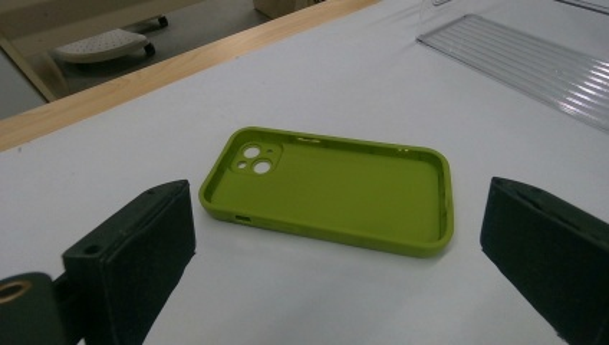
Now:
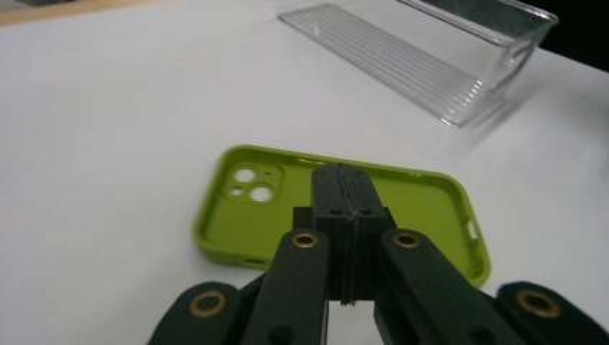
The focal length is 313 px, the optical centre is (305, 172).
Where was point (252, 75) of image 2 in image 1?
[415, 122]
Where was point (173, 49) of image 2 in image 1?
[319, 95]
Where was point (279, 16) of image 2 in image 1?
[418, 39]
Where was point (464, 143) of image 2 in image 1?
out of view
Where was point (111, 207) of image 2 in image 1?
[323, 314]
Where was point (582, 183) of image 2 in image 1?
out of view
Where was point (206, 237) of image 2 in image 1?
moved
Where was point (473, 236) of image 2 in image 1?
moved
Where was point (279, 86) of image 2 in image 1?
[452, 135]
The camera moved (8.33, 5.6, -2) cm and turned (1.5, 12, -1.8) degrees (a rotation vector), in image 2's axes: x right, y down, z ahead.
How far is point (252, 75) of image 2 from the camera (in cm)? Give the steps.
In image 1: (415, 122)
Lens distortion: small
Corrected for the turn = (415, 122) rotated by (-1.5, -12, 1.8) degrees = (346, 135)
Disparity in x = 346 - 252 = 94 px
Pixels from centre = 346 - 305 = 41 px
Depth = (focal length · move right - pixels from centre · move ahead) / disparity = (313 · 8.33 - 41 · (-2)) / 94 = (2607.29 - (-82)) / 94 = 2689.29 / 94 = 28.6 cm
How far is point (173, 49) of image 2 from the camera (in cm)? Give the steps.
In image 1: (319, 95)
Lens distortion: small
Corrected for the turn = (319, 95) rotated by (-1.5, -12, 1.8) degrees = (255, 102)
Disparity in x = 255 - 173 = 82 px
Pixels from centre = 255 - 305 = -50 px
Depth = (focal length · move right - pixels from centre · move ahead) / disparity = (313 · 8.33 - (-50) · (-2)) / 82 = (2607.29 - 100) / 82 = 2507.29 / 82 = 30.6 cm
